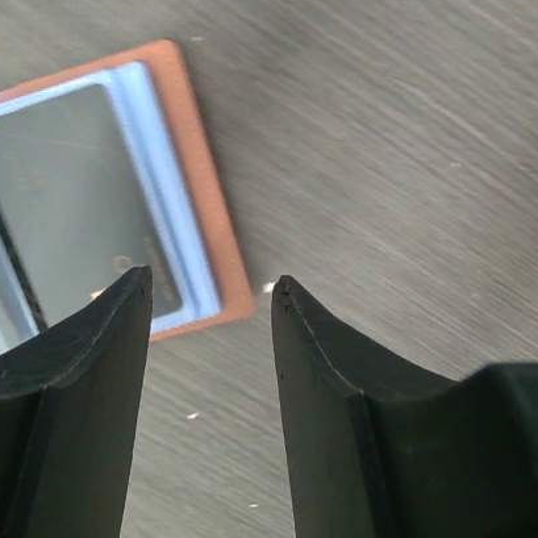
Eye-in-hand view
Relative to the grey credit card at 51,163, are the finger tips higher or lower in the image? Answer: lower
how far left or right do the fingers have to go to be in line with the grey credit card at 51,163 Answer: left 5.8 centimetres
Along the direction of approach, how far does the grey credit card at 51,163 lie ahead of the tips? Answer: roughly 5.3 centimetres
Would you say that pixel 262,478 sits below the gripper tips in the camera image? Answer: yes
